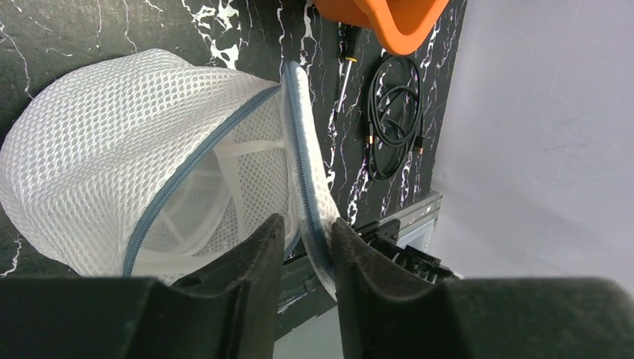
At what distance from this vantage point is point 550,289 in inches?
1.30

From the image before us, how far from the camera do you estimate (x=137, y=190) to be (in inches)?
6.29

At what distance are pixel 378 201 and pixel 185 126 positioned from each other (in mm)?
422

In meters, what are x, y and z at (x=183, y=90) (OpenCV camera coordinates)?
(-0.079, -0.057, 0.199)

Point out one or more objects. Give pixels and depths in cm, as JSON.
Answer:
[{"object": "laundry bag", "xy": [105, 149], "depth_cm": 18.3}]

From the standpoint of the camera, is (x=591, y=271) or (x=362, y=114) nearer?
(x=362, y=114)

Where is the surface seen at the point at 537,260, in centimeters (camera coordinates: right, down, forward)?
(44.4, 15.3, 62.7)

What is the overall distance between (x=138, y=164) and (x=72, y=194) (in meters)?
0.041

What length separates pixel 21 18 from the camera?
0.184 m

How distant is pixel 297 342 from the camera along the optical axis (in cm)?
49.7

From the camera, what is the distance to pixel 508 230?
65.4cm

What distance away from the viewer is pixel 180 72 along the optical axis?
7.96 inches

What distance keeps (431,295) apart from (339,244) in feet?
0.237

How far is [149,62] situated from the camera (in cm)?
21.2

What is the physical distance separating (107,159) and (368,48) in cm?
34.4

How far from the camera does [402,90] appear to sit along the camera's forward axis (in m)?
0.493

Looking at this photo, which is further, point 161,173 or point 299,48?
point 299,48
